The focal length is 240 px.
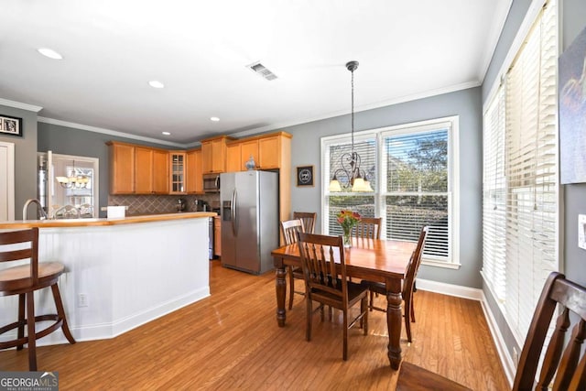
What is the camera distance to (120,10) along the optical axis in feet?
5.73

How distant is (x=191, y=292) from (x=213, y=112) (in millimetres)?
2742

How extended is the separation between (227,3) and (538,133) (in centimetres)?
211

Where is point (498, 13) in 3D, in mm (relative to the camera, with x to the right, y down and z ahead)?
(1547, -1372, 1793)

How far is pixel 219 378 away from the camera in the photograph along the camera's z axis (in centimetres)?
171

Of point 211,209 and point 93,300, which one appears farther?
point 211,209

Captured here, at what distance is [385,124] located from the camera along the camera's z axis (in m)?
3.50

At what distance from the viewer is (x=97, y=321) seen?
2.19 meters

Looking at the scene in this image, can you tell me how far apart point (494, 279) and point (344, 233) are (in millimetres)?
1411

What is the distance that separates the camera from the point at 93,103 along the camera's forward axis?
349 centimetres

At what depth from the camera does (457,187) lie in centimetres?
298

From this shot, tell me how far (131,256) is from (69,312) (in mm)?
657

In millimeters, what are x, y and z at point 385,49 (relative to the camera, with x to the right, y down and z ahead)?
(885, -1386, 2268)

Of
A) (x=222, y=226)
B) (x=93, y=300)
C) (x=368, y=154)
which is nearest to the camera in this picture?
(x=93, y=300)

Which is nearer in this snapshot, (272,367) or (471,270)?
(272,367)

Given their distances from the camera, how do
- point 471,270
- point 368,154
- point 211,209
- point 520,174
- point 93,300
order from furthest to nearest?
point 211,209 > point 368,154 > point 471,270 > point 93,300 > point 520,174

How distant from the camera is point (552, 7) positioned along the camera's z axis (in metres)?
1.11

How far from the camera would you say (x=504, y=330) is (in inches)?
73.1

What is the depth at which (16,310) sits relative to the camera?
2.06 metres

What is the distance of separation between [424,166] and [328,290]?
2272 millimetres

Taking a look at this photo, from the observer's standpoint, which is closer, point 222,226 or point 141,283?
point 141,283

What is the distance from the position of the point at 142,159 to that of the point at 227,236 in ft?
8.75

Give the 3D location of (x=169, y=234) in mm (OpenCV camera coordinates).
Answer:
(-1383, 442, 2674)
